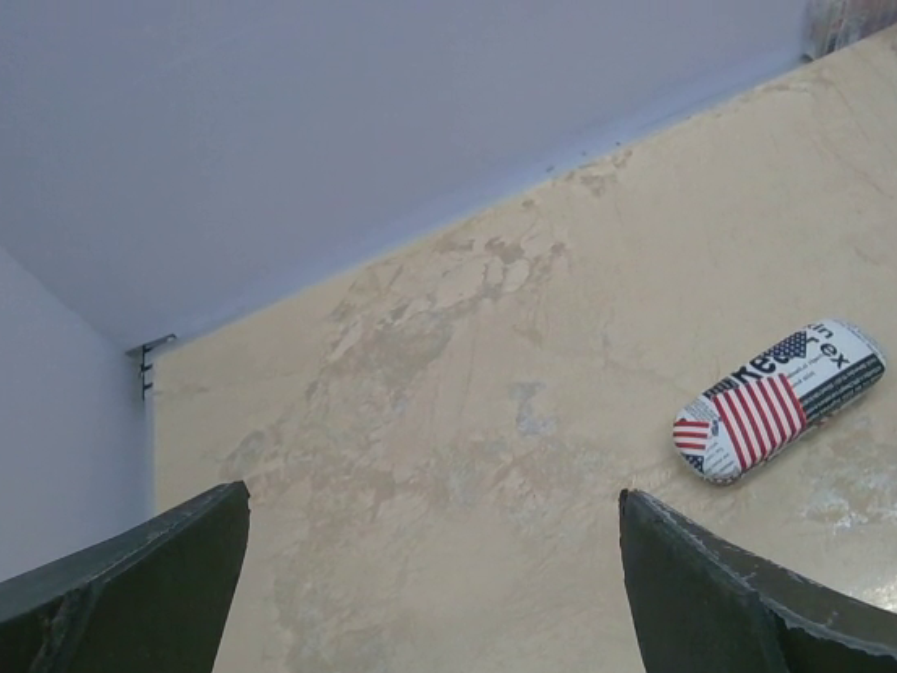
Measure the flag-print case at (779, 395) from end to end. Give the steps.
Actual size ≈ 15.5 cm
Edges: (686, 460), (864, 336)
Size in pixels = sqrt((864 - 686)^2 + (460 - 336)^2) = 217 px
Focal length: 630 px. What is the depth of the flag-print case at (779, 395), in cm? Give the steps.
Distance from the camera = focal length * actual size / size in pixels = 630 * 15.5 / 217 = 45.0 cm
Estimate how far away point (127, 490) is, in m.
0.59
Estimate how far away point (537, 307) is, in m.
0.58
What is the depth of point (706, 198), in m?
0.60
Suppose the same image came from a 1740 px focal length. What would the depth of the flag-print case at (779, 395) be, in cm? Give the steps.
Distance from the camera = focal length * actual size / size in pixels = 1740 * 15.5 / 217 = 124.3 cm
